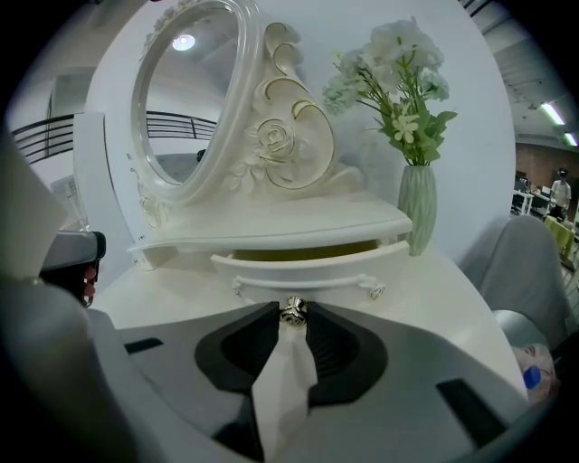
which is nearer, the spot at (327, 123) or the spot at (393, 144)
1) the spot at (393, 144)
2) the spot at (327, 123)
1
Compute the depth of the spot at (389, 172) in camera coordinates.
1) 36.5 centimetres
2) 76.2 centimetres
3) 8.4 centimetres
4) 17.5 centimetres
4
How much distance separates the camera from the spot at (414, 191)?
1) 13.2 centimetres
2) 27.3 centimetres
1
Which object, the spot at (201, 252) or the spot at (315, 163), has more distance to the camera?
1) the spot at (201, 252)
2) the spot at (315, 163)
1
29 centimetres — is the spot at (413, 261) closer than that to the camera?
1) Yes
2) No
1
